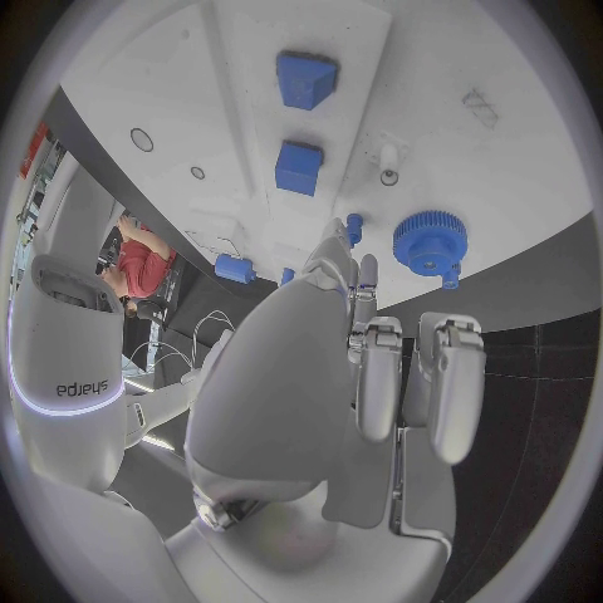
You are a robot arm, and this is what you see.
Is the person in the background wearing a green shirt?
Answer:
No, the person's shirt is red.
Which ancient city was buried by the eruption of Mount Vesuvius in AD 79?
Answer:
The Roman city of Pompeii was buried by that eruption.
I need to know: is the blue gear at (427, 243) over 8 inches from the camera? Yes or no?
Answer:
No.
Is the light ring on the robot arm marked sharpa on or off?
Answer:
The light ring is on and glowing.
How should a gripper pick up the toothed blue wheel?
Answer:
Grip it gently by opposite edges.
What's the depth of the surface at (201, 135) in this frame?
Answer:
Approx. 2.9 inches.
